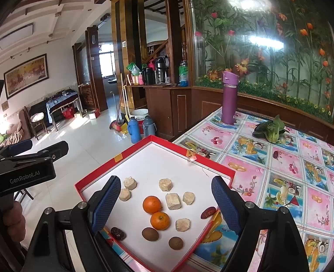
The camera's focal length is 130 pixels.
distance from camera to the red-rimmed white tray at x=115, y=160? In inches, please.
12.5 inches
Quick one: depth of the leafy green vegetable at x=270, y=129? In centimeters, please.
36.6 centimeters
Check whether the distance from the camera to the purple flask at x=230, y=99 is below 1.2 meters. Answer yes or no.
yes
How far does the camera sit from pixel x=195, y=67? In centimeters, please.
137.6 centimeters
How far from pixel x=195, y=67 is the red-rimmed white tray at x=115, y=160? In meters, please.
1.429 meters
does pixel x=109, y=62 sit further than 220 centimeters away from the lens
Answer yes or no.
yes
